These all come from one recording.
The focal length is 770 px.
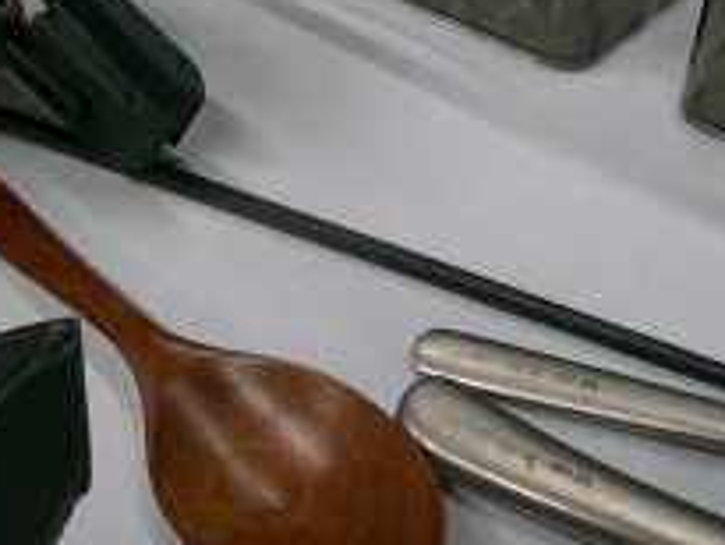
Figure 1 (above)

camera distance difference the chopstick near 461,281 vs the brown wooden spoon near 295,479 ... 0.051 meters
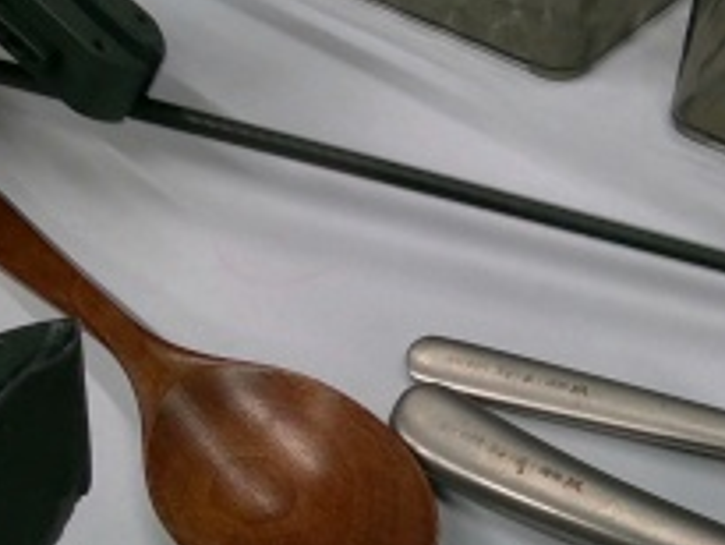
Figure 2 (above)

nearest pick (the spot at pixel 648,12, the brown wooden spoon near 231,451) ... The brown wooden spoon near 231,451
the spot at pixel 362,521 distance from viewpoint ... 0.121 meters
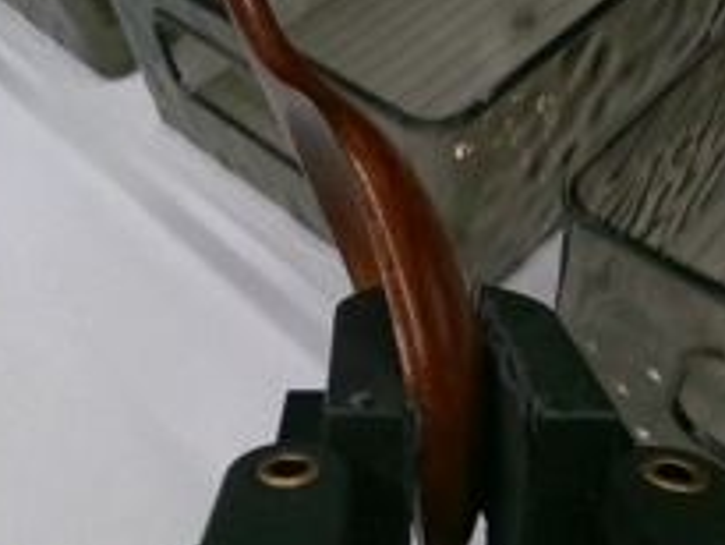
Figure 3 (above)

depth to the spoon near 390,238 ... 0.088 meters
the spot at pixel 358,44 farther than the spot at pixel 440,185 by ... 0.130 meters
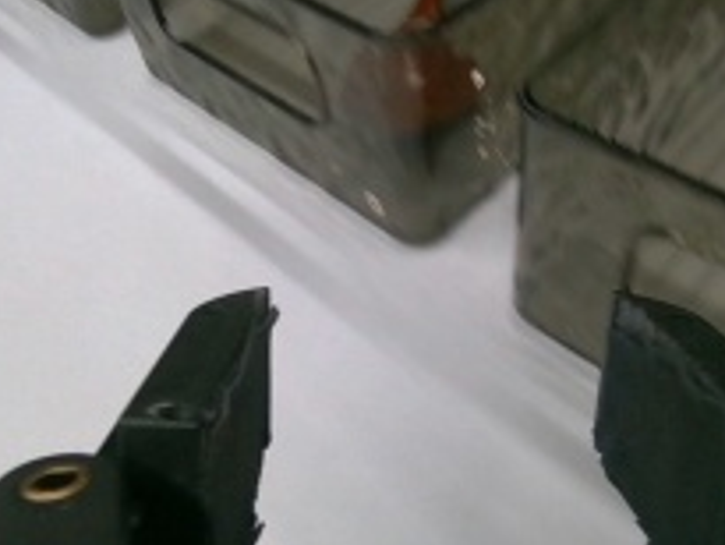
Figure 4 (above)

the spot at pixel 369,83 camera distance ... 0.192 meters
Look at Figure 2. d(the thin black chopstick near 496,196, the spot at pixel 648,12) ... 0.098 meters
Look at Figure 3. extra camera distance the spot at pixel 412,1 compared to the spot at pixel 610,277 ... 0.171 meters
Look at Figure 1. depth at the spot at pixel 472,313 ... 0.170 meters
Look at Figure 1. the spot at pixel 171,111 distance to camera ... 0.201 meters
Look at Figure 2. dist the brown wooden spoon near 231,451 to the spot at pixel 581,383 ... 0.070 meters
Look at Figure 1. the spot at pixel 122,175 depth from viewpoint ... 0.216 meters
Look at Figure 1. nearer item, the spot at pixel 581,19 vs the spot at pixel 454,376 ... The spot at pixel 454,376
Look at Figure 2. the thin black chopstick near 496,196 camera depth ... 0.187 meters
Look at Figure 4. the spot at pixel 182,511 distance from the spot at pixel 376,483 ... 0.128 meters
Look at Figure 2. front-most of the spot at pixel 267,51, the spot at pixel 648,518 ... The spot at pixel 648,518
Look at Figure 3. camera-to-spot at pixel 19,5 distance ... 0.338 meters
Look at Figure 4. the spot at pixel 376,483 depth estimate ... 0.192 meters
